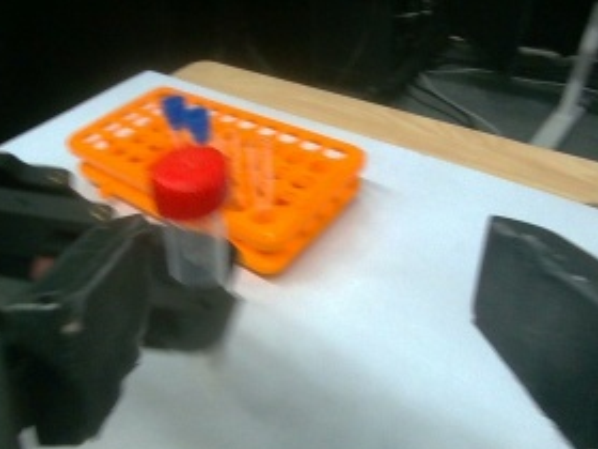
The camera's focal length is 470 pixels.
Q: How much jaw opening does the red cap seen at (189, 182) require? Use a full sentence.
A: The red cap seen at (189, 182) is approximately 1.7 cm in width.
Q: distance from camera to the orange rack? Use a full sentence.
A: Along the camera's viewing axis, the orange rack is 35.0 cm out.
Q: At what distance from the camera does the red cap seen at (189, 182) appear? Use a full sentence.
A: The image puts the red cap seen at (189, 182) at a depth of 11.1 cm.
